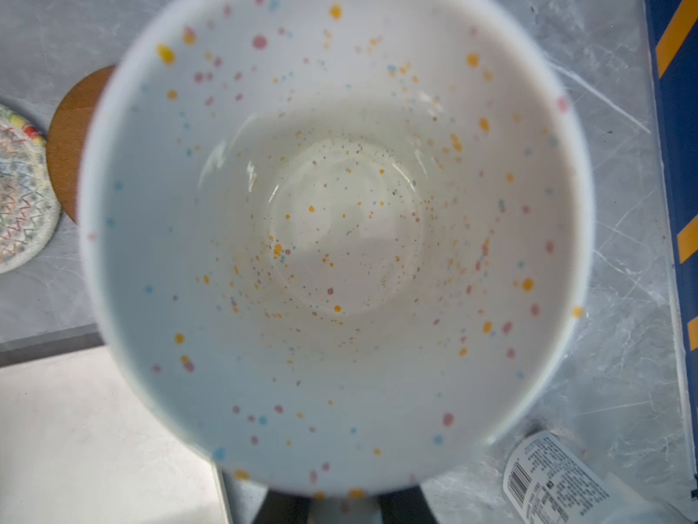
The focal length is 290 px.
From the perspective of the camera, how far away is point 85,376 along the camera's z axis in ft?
0.644

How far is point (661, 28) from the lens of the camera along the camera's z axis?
257 mm

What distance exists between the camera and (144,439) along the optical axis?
203 mm

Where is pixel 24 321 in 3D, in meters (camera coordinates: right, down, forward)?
(-0.211, 0.036, 0.194)

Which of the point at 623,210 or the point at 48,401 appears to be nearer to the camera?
the point at 48,401

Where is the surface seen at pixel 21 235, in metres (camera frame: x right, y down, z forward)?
(-0.204, -0.016, 0.184)

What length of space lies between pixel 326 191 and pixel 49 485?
10.29 inches

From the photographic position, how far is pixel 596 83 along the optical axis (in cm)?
21.5

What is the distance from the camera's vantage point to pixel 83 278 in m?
0.196

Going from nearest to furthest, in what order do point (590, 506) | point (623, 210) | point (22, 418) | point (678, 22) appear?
point (590, 506), point (22, 418), point (623, 210), point (678, 22)

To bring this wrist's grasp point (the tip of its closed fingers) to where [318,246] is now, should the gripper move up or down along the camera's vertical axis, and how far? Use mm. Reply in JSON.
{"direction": "up", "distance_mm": 55}

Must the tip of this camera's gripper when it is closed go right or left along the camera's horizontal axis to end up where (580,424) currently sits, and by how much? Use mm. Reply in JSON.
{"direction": "right", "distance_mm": 185}

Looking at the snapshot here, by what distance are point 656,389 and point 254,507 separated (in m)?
0.327

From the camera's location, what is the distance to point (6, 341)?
0.194 m

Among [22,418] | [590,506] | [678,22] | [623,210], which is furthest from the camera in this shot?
[678,22]

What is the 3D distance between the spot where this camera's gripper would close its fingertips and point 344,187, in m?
0.091

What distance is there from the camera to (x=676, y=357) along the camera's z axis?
23.9 centimetres

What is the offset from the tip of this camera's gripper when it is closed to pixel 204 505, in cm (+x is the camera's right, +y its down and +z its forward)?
(-10.1, 11.2, 11.5)

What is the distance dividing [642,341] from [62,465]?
1.420 ft

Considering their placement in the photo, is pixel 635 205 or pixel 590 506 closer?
pixel 590 506

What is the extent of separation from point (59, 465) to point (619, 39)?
0.486m

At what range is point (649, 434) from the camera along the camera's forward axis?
9.54 inches

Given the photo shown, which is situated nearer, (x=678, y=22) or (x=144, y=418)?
(x=144, y=418)

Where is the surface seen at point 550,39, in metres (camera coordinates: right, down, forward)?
(0.148, -0.153, 0.210)

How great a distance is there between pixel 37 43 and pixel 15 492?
27.2 centimetres

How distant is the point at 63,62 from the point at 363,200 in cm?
21.4

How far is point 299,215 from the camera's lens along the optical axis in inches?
5.45
